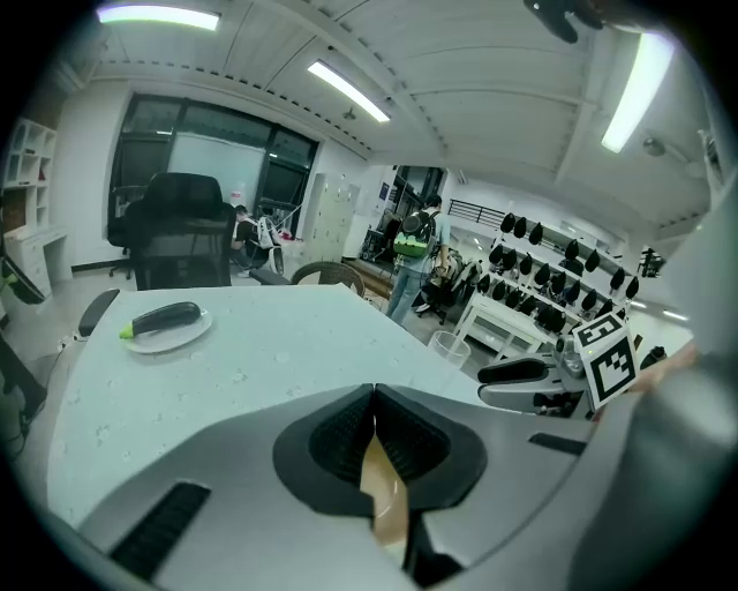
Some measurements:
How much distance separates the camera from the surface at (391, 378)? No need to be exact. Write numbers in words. thirty-one centimetres
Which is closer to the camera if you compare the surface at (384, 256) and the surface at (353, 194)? the surface at (353, 194)
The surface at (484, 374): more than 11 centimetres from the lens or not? yep
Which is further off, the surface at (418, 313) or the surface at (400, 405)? the surface at (418, 313)
